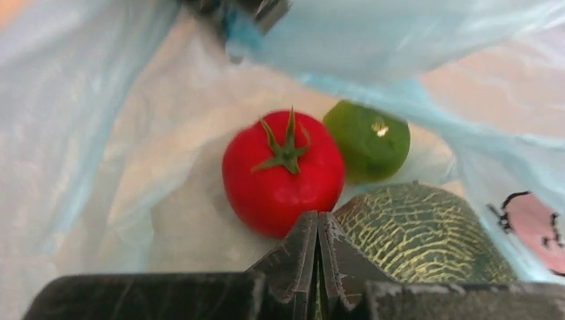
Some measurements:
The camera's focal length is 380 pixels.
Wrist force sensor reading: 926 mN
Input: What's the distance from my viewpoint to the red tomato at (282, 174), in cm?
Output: I'd say 22.8 cm.
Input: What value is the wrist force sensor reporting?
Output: The wrist force sensor is reporting 926 mN.
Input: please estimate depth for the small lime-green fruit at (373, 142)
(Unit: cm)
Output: Estimated at 26.4 cm.
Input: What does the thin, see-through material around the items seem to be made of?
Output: It seems to be made of thin plastic.
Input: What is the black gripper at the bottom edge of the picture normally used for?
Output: Grasping and picking up objects.
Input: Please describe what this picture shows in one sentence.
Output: A red tomato, a small green fruit and a larger green fruit with a netted rind sit inside a translucent plastic bag, with a black gripper at the bottom edge.
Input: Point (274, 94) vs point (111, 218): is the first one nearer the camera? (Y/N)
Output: N
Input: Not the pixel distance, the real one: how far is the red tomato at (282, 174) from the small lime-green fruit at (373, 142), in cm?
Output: It's about 7.6 cm.
